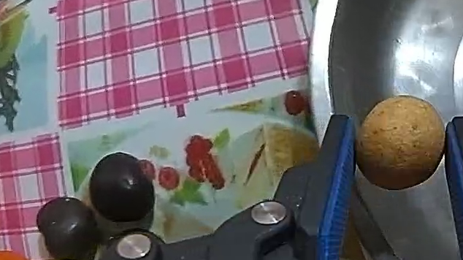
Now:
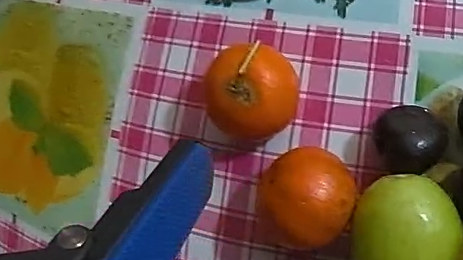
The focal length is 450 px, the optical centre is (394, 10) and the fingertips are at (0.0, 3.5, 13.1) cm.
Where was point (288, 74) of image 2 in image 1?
out of view
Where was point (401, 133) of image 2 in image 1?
[46, 225]
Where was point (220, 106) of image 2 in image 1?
out of view
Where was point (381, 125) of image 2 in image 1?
[40, 221]
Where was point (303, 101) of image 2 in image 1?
[3, 212]
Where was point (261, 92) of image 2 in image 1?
out of view
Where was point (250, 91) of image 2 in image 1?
out of view
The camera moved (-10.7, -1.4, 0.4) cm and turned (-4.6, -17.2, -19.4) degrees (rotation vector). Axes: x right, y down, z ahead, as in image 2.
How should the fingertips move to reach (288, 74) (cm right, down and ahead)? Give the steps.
Match in image 1: out of view, so can't triangulate
Estimated depth: about 15.5 cm
Right of the camera = (x - centre x) * depth / focal length = (288 - 394) * 15.5 / 450 = -3.7 cm
Down from the camera = (y - centre y) * depth / focal length = (74 - 10) * 15.5 / 450 = 2.2 cm
Offset = (right, down, depth) - fingertips = (-3.7, 2.2, 15.5) - (0.0, 3.5, 13.1) = (-3.7, -1.3, 2.4) cm
If I closed now, would that point be between the fingertips? no
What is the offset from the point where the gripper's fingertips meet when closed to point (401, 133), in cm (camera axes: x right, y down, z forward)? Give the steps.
Match in image 1: (46, 225)
Lens distortion: too large to triangulate
Estimated depth: about 15.0 cm
Right of the camera = (x - centre x) * depth / focal length = (401 - 394) * 15.0 / 450 = 0.2 cm
Down from the camera = (y - centre y) * depth / focal length = (133 - 10) * 15.0 / 450 = 4.1 cm
Offset = (right, down, depth) - fingertips = (0.2, 4.1, 15.0) - (0.0, 3.5, 13.1) = (0.2, 0.6, 1.9) cm
If I closed now, would that point be between the fingertips? no
